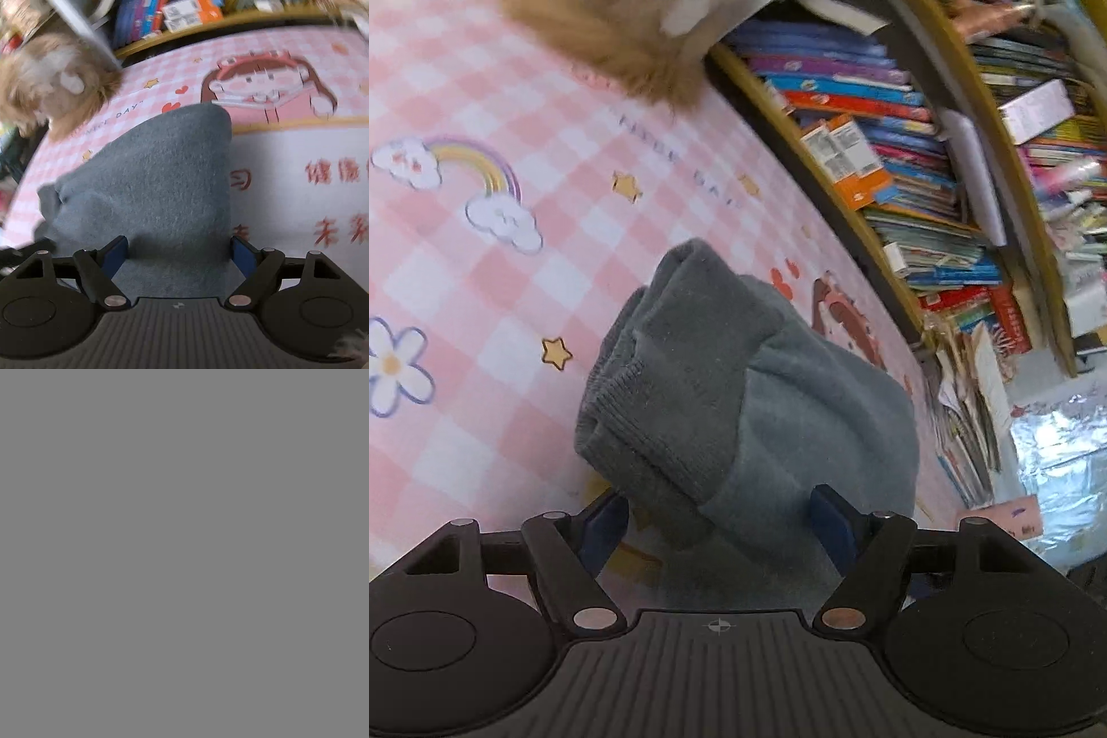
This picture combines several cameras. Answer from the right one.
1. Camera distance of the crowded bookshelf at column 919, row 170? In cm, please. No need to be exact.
58
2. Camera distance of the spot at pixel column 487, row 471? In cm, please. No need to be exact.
13
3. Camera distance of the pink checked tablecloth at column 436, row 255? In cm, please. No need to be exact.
14
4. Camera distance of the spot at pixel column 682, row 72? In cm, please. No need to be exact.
36
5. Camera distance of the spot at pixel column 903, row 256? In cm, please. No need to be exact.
70
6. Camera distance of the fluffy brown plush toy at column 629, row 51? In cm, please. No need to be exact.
29
